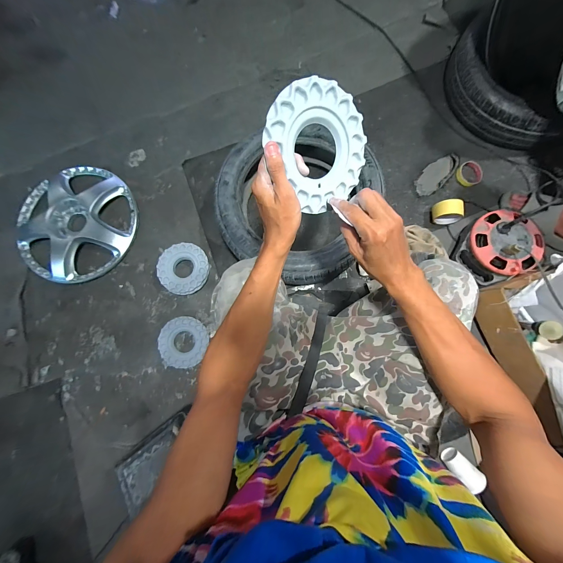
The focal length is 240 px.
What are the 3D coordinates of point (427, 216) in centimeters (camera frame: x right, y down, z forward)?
(51.0, -22.6, 83.6)

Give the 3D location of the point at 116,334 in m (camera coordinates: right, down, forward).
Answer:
(-0.570, 0.182, 0.828)

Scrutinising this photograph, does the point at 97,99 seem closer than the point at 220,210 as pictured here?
No

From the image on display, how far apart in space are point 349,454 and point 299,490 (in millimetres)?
78

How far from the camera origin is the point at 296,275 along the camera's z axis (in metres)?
0.682

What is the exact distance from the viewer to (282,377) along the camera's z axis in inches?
16.92

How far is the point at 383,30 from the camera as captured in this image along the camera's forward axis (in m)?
0.974

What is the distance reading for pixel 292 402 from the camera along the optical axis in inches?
16.86

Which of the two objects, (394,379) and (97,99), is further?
(97,99)

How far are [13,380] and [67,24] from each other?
1449mm

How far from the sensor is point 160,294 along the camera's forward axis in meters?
0.846

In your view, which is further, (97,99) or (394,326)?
(97,99)

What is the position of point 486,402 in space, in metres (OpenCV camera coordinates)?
(0.257, 0.152, 0.301)

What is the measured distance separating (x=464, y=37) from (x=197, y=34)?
3.405 ft

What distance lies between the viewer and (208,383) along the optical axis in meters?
0.328

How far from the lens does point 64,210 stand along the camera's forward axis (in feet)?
2.854

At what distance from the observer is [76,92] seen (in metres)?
0.998

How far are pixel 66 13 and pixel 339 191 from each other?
1556 millimetres

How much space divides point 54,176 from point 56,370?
698mm

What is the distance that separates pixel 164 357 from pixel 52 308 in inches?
17.42

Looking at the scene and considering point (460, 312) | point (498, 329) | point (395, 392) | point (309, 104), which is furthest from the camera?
point (498, 329)

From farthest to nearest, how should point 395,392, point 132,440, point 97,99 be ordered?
point 97,99, point 132,440, point 395,392

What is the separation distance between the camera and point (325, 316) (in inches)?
22.24
